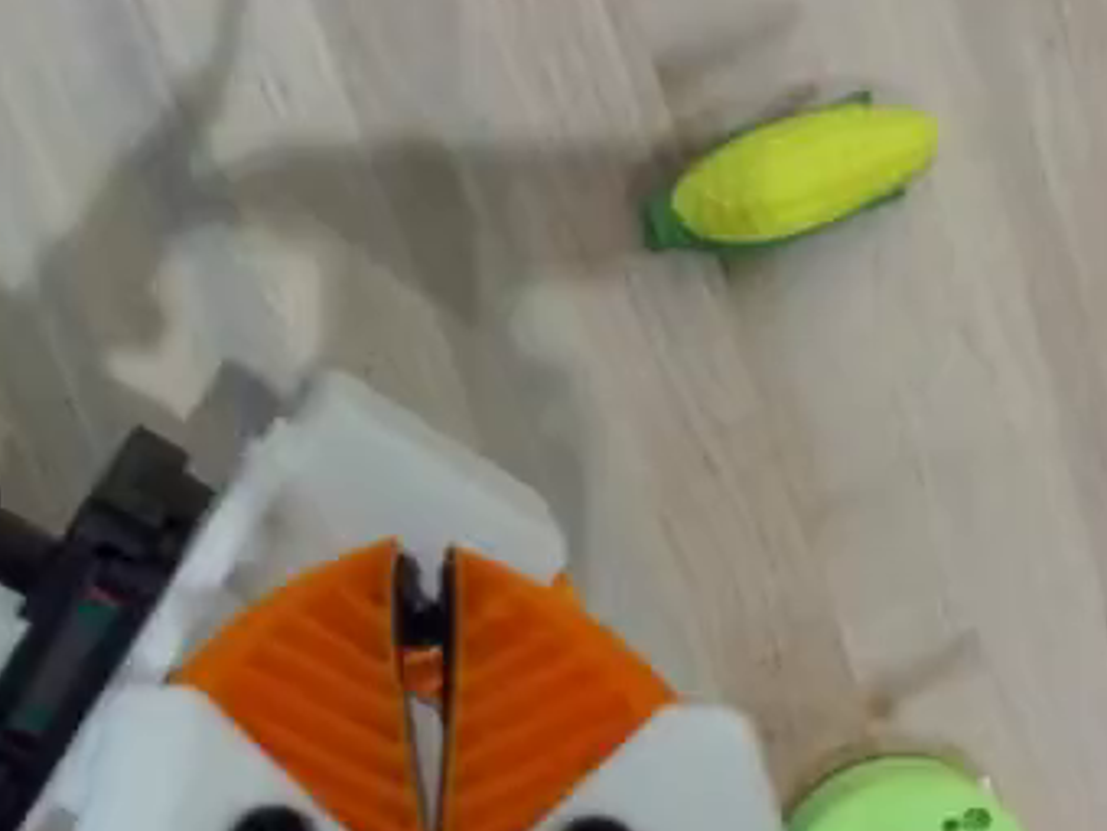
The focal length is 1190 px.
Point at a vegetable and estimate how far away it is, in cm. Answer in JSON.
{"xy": [802, 174], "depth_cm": 35.0}
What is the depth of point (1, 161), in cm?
36.7
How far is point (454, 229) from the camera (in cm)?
37.9
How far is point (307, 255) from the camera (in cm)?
37.9
